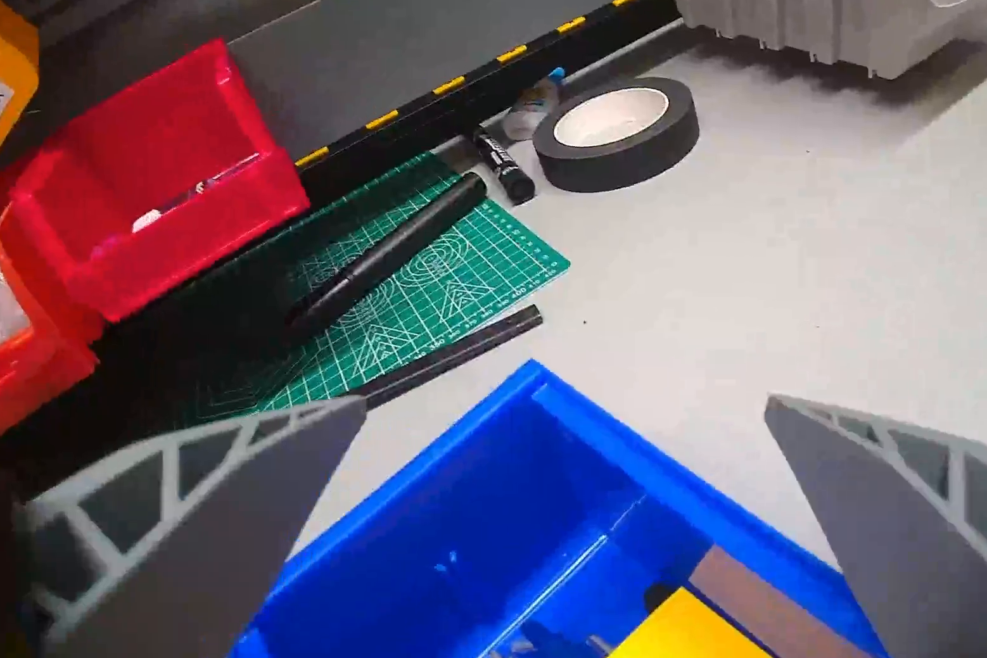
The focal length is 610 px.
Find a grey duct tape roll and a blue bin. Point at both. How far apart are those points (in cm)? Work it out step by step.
Grey duct tape roll: pixel (616, 135), depth: about 40.2 cm
Blue bin: pixel (538, 510), depth: about 18.0 cm
Difference across the image: about 15.5 cm
Depth difference = 40.2 - 18.0 = 22.2 cm
Total distance = sqrt(difference across the image^2 + depth difference^2) = sqrt(15.5^2 + 22.2^2) = 27.1 cm
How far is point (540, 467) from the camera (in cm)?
17.5
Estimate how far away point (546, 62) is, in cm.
55.6
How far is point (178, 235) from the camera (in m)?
0.244
